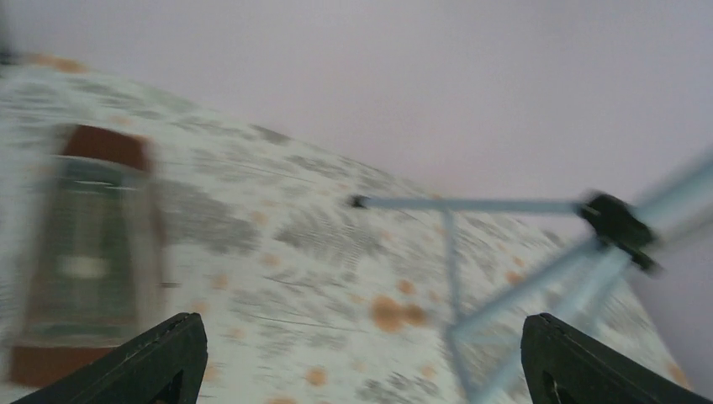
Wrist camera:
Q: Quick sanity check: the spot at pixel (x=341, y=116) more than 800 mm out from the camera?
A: nope
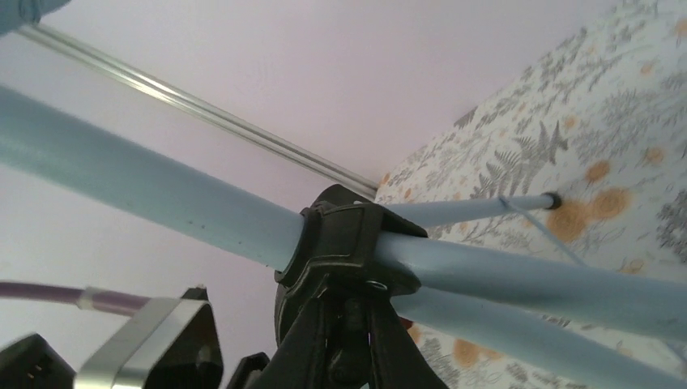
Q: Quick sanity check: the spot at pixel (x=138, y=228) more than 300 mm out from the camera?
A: yep
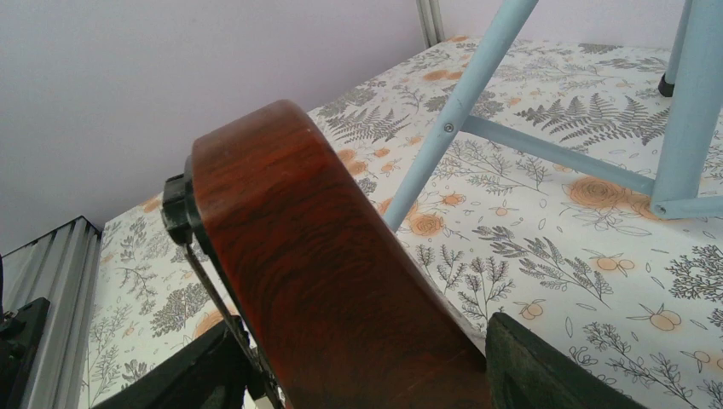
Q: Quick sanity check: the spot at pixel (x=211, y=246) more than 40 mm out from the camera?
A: yep
